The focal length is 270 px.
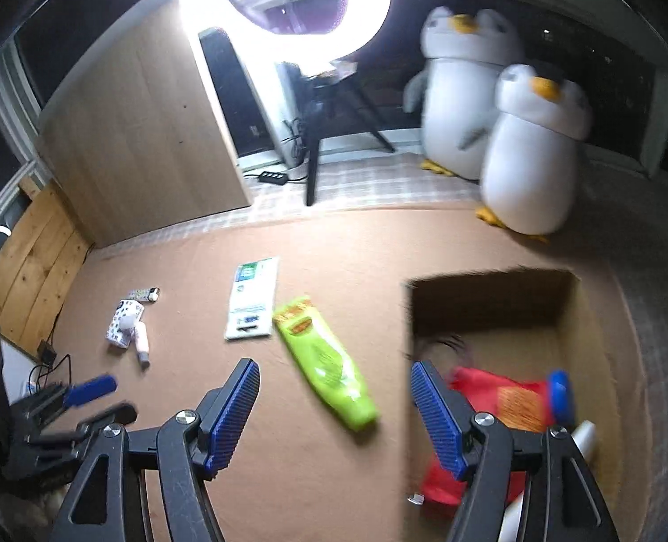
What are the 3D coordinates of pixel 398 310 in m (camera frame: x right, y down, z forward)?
(0.065, 0.039, 0.268)

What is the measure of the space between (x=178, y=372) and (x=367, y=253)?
0.275 metres

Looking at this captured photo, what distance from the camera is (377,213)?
14.25 inches

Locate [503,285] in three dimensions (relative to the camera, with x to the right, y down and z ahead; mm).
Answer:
(146, 10, 204)

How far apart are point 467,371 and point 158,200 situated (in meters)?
0.576

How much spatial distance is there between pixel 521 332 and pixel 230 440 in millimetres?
257

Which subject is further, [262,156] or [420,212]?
[262,156]

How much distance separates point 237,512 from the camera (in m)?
0.170

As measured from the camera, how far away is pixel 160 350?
0.307 m

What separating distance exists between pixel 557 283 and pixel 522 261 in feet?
0.262

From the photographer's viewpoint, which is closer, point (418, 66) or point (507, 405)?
point (507, 405)

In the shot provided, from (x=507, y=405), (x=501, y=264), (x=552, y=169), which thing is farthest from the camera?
(x=501, y=264)

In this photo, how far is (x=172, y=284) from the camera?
380 millimetres

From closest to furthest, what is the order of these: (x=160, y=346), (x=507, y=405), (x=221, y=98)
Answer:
(x=507, y=405), (x=160, y=346), (x=221, y=98)

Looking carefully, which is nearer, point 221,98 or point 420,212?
point 420,212

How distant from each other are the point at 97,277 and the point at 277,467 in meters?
0.619

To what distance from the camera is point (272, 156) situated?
52.0 cm

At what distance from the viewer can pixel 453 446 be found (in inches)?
2.49

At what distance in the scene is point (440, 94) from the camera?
298mm

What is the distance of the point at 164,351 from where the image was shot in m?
0.305

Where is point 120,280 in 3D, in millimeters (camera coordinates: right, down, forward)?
(-436, 11, 437)

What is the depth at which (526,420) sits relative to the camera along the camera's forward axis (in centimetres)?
13.5

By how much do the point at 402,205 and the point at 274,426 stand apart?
312 millimetres
